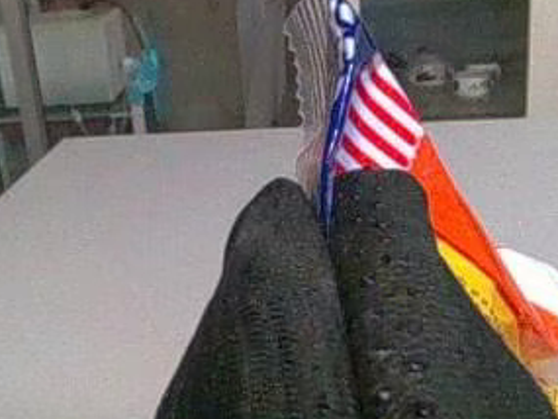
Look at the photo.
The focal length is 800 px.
Distance from camera: which is greater, the surface at column 515, row 333 or the surface at column 275, row 333?
The surface at column 515, row 333

Quick one: depth of the surface at column 466, row 87?
113.0 cm

How far into the scene is the surface at column 341, row 220, counting from the camera?
8.7 cm

From the camera, how far is the surface at column 402, row 365?
6.4 cm

If I'm looking through this camera, how far away is the surface at column 372, row 292?
7.1 cm

What is the depth value of the surface at column 421, row 167?
10.5 cm

